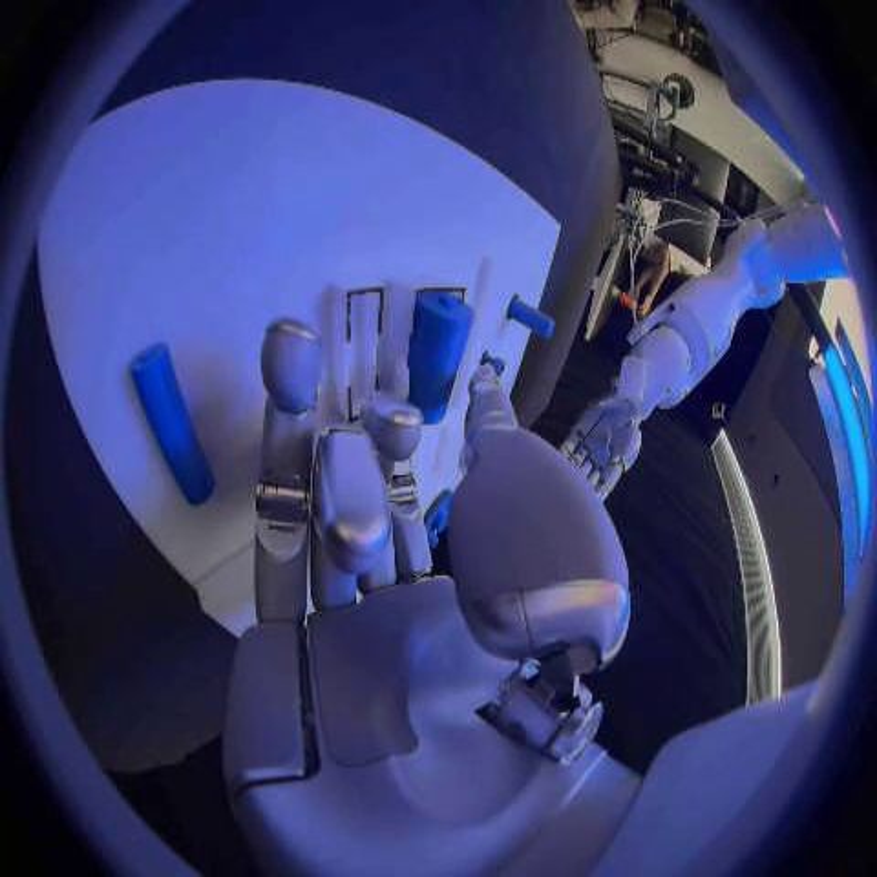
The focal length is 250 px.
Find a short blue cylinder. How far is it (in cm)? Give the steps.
Pixel: (437, 353)
Opposite edges: (410, 353), (460, 362)
Apparent size = √((460 - 410)² + (362 - 353)²) = 51 px
Actual size ≈ 2.7 cm
Distance = focal length · actual size / apparent size = 250 · 2.7 / 51 = 13.2 cm
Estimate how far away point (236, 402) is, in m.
0.083
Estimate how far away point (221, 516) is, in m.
0.095
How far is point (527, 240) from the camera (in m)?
0.195
